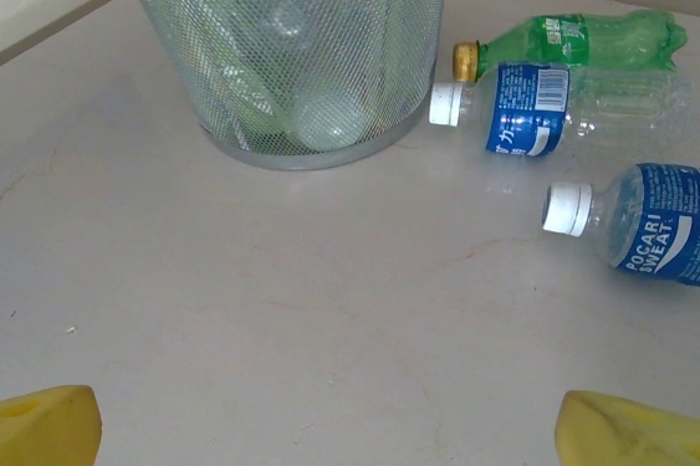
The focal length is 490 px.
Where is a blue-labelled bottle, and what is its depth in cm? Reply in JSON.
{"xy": [530, 108], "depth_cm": 31.7}
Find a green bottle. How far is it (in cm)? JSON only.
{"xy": [586, 39], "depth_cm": 34.9}
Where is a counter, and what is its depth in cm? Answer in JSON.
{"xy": [300, 351], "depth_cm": 28.8}
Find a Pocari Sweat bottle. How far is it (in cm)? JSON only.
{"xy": [660, 225], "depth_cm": 24.8}
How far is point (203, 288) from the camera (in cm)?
32.3
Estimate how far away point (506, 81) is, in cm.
32.3
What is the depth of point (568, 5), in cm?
48.6
